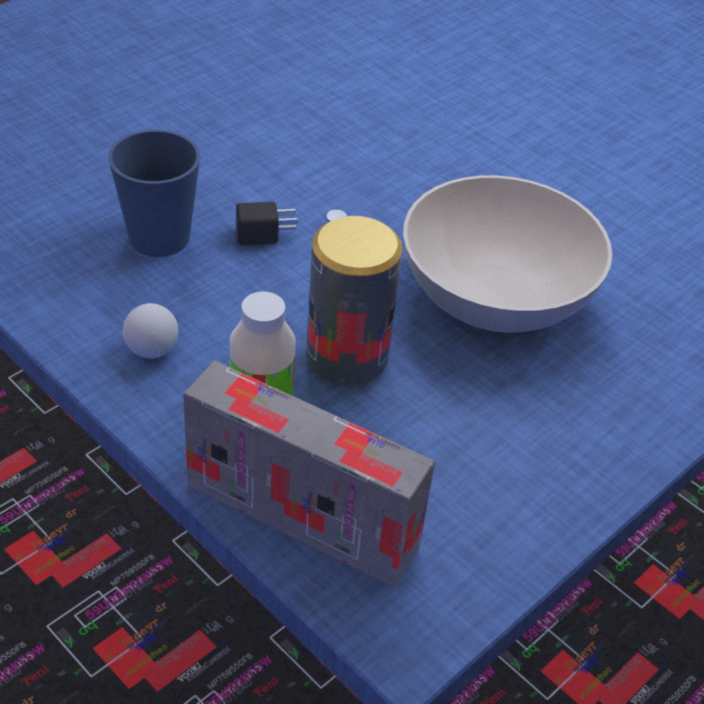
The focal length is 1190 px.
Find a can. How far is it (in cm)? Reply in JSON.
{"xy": [352, 299], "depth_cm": 85.8}
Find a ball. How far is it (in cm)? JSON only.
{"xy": [150, 331], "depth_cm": 90.4}
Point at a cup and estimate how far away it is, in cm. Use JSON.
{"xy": [155, 202], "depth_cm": 96.7}
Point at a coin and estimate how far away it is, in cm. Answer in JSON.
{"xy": [335, 215], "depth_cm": 107.3}
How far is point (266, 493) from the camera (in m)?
0.803
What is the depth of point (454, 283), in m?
1.015
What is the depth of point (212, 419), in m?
0.780
